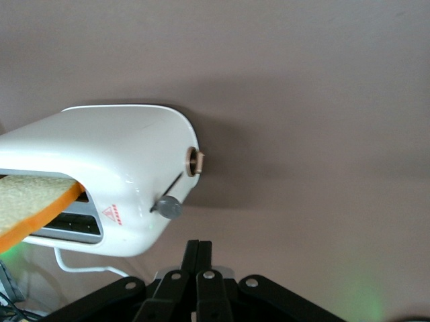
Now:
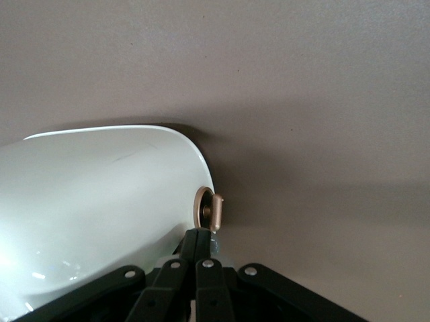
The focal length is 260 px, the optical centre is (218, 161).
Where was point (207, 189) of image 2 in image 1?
[194, 148]
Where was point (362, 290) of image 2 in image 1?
[289, 213]
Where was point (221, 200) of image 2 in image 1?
[203, 155]
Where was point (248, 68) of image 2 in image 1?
[221, 71]
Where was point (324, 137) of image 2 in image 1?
[266, 117]
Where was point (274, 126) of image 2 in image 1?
[236, 109]
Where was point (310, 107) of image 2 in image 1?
[258, 98]
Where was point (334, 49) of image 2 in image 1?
[272, 64]
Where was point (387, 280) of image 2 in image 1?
[303, 206]
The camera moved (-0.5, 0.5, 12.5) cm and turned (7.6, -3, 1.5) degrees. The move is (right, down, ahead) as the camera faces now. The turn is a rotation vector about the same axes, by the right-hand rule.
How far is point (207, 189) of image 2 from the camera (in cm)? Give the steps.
In image 1: (194, 148)
Lens distortion: small
With the camera's turn undone = (194, 148) rotated by (-7.6, 3, -1.5) degrees = (208, 183)
Parallax in y = 183 - 189 = -6 px, too small to triangulate
Depth ~ 20.1 cm
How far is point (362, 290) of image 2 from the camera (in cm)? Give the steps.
In image 1: (289, 213)
Lens distortion: small
With the camera's turn undone = (289, 213) rotated by (-7.6, 3, -1.5) degrees = (309, 249)
Parallax in x = 309 - 362 = -53 px
Pixels from centre = 309 - 218 = 91 px
Depth = (focal length * move right - pixels from centre * move ahead) / parallax = (260 * (-0.5) - 91 * 12.5) / (-53) = (-130 - 1137.5) / (-53) = -1267.5 / (-53) = 23.9 cm
